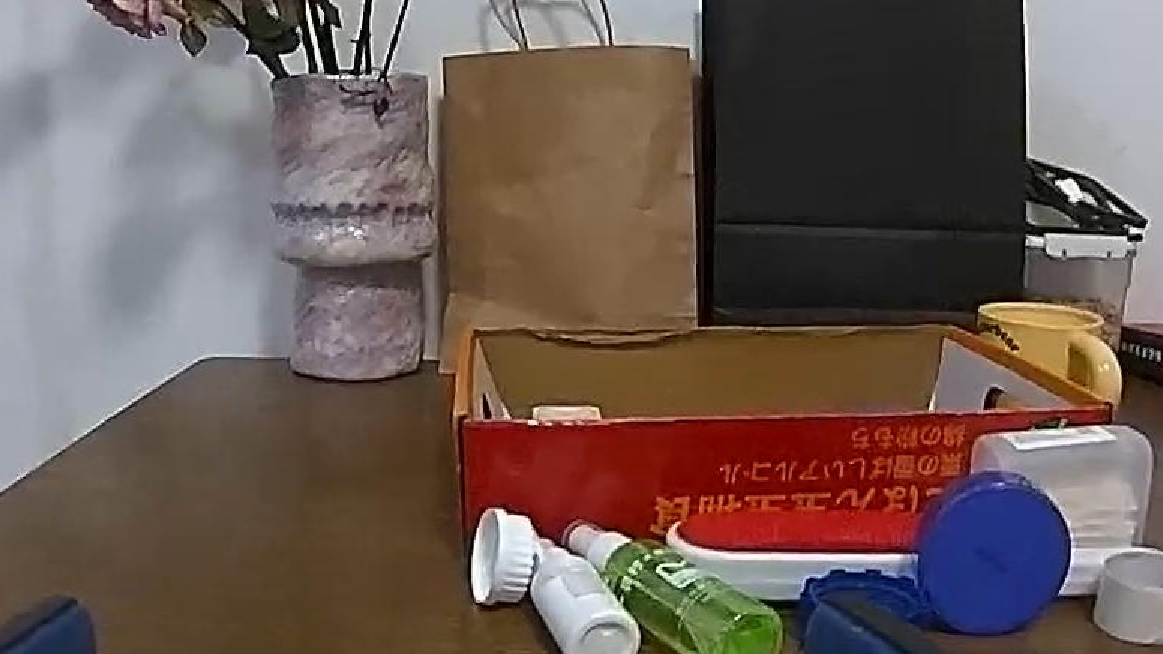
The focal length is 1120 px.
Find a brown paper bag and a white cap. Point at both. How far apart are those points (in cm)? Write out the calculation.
Brown paper bag: at (572, 225), depth: about 87.7 cm
White cap: at (504, 549), depth: about 44.9 cm
Gap in the image plane: about 18.6 cm
Depth gap = 87.7 - 44.9 = 42.8 cm
Total distance = sqrt(gap in the image plane^2 + depth gap^2) = sqrt(18.6^2 + 42.8^2) = 46.7 cm
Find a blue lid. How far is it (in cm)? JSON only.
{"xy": [997, 543], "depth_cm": 40.0}
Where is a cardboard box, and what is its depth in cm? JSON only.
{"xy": [905, 435], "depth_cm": 48.7}
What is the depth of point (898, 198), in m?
0.800
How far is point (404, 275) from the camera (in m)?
0.883
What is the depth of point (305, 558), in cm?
52.1
